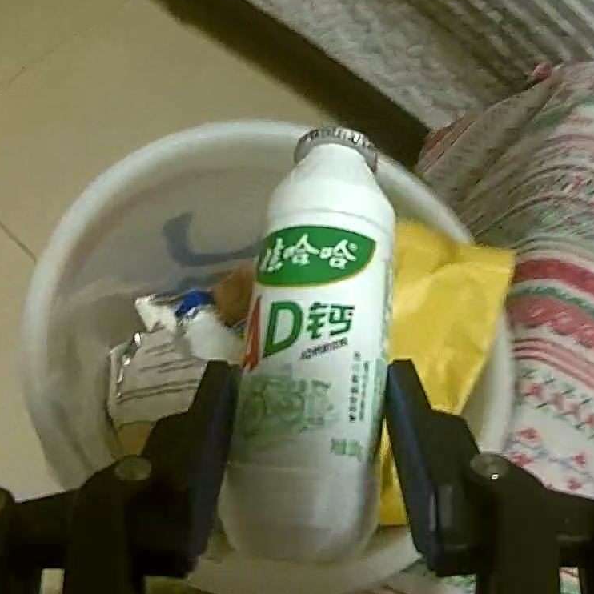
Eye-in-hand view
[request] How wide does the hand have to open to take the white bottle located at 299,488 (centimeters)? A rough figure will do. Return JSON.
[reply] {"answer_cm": 3}
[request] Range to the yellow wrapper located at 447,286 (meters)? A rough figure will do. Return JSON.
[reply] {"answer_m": 0.19}
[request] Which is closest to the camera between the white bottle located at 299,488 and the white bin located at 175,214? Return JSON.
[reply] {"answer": "white bottle"}
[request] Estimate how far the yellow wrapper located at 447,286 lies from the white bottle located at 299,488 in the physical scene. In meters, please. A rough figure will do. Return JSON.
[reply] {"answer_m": 0.12}
